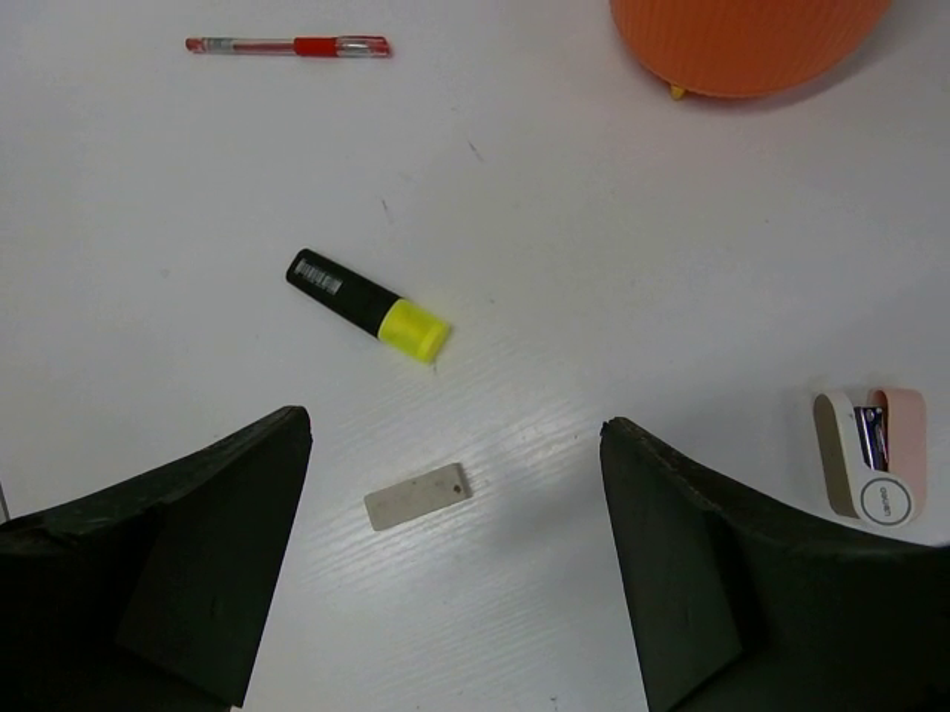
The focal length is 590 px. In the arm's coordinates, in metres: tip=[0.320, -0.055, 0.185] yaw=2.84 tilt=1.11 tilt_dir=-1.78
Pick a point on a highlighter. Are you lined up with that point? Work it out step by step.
Highlighter: pixel (367, 306)
Where the gripper would land if it went straight down: (523, 460)
Gap right in the picture ≈ -0.086 m
Gap up in the picture ≈ 0.086 m
Picture right, in the arm's axes = (cos(yaw), sin(yaw)) = (cos(2.84), sin(2.84)) = (-0.955, 0.297)
Picture up, in the arm's axes = (-sin(yaw), cos(yaw)) = (-0.297, -0.955)
Move = gap right × picture right + gap up × picture up = -0.086 × (-0.955, 0.297) + 0.086 × (-0.297, -0.955) = (0.057, -0.108) m
Goal = tip + move = (0.320, -0.055) + (0.057, -0.108) = (0.377, -0.163) m
Length of the move = √(0.057² + (-0.108)²) = 0.122 m
Lined up (within 0.02 m)? 0.122 ≥ 0.02, so no
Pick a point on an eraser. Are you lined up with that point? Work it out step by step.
Eraser: pixel (417, 497)
Where the gripper would land if it went straight down: (523, 460)
Gap right in the picture ≈ -0.056 m
Gap up in the picture ≈ -0.019 m
Picture right, in the arm's axes = (cos(yaw), sin(yaw)) = (cos(2.84), sin(2.84)) = (-0.955, 0.297)
Picture up, in the arm's axes = (-sin(yaw), cos(yaw)) = (-0.297, -0.955)
Move = gap right × picture right + gap up × picture up = -0.056 × (-0.955, 0.297) + (-0.019) × (-0.297, -0.955) = (0.059, 0.002) m
Goal = tip + move = (0.320, -0.055) + (0.059, 0.002) = (0.379, -0.053) m
Length of the move = √(0.059² + 0.002²) = 0.059 m
Lined up (within 0.02 m)? 0.059 ≥ 0.02, so no
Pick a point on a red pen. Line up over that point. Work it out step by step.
Red pen: pixel (290, 46)
Where the gripper would land if it went straight down: (523, 460)
Gap right in the picture ≈ -0.151 m
Gap up in the picture ≈ 0.273 m
Picture right, in the arm's axes = (cos(yaw), sin(yaw)) = (cos(2.84), sin(2.84)) = (-0.955, 0.297)
Picture up, in the arm's axes = (-sin(yaw), cos(yaw)) = (-0.297, -0.955)
Move = gap right × picture right + gap up × picture up = -0.151 × (-0.955, 0.297) + 0.273 × (-0.297, -0.955) = (0.063, -0.306) m
Goal = tip + move = (0.320, -0.055) + (0.063, -0.306) = (0.383, -0.361) m
Length of the move = √(0.063² + (-0.306)²) = 0.312 m
Already lined up (within 0.02 m)? 0.312 ≥ 0.02, so no
